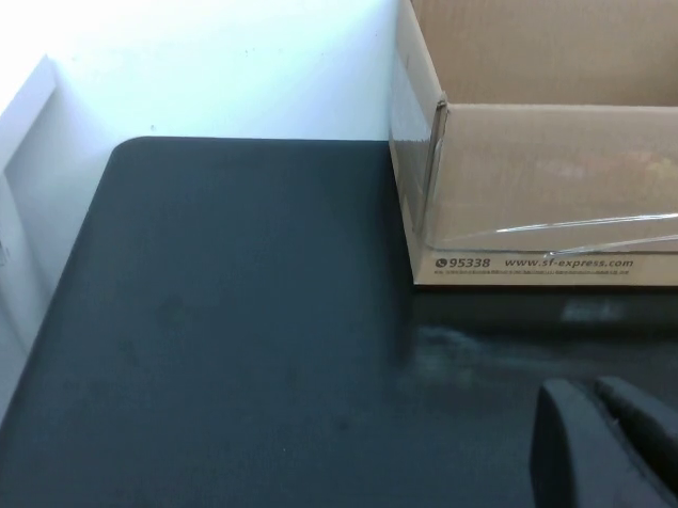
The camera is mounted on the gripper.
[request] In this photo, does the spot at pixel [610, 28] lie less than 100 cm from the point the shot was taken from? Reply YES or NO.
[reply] YES
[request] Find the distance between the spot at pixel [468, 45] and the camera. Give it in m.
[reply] about 0.570 m
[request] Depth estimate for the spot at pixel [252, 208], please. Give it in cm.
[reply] about 55.3 cm
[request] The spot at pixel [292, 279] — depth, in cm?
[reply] about 48.7 cm
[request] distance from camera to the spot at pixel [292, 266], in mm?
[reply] about 499 mm
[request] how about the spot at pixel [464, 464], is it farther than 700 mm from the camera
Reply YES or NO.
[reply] NO
